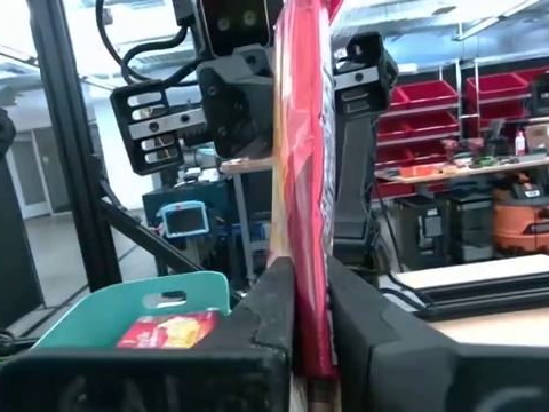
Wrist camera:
(1) Please tell me the depth of the bag at (174, 330) as seen from the camera. (in millimetres) Roughly is fine. Leave out the unit.
Solution: 415
(2) camera to the basket at (157, 300) distance pls
(in millimetres) Roughly is fine. Leave out the unit.
Solution: 489
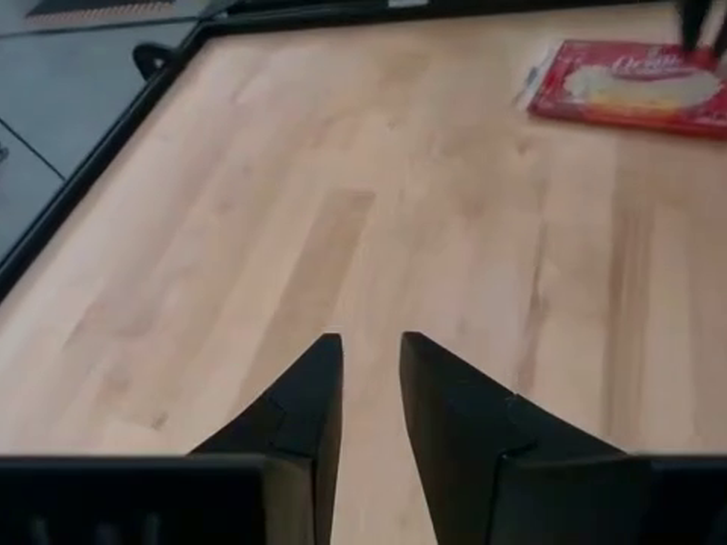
(3) Please tell me the depth of point (500, 40) as seen from the camera. (in millimetres) Roughly is fine. Leave out the unit.
Solution: 550
(4) camera to point (249, 286) distance pls
(in millimetres) Roughly is fine. Leave out the unit.
Solution: 417
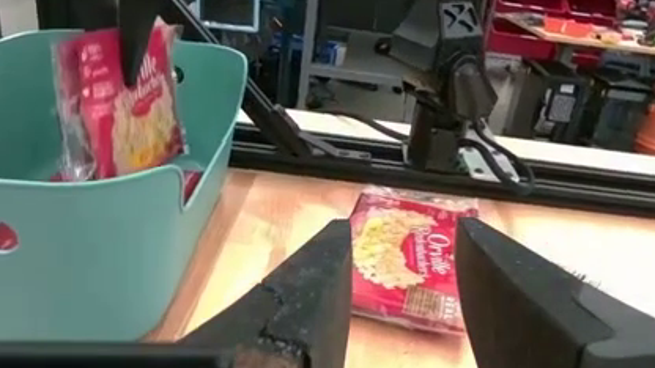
(5) Please tell me the depth of point (507, 334) as seen from the camera. (in millimetres) Roughly is fine. Leave out the unit.
Solution: 78
(6) camera to the held bag at (128, 98) distance pls
(in millimetres) Roughly is fine. Leave out the unit.
Solution: 318
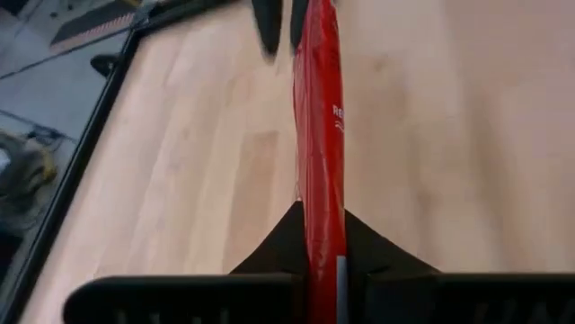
(7) Please tell me the depth of the bag at (321, 135) as seen from the camera. (in millimetres) Roughly is fine. Leave out the unit.
Solution: 81
(8) camera to point (42, 194) distance pls
(in millimetres) Roughly is fine. Leave out the unit.
Solution: 2171
